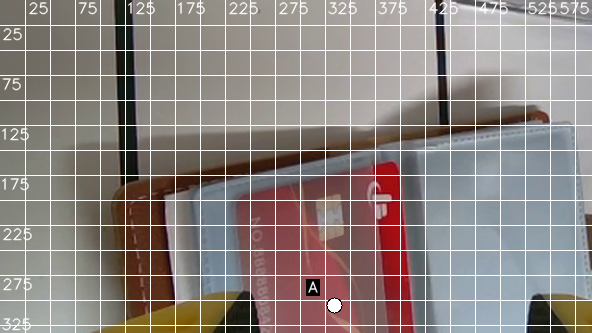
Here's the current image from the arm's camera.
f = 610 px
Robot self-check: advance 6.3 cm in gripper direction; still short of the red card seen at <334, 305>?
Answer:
no
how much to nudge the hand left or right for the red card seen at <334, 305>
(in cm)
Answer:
left by 1.4
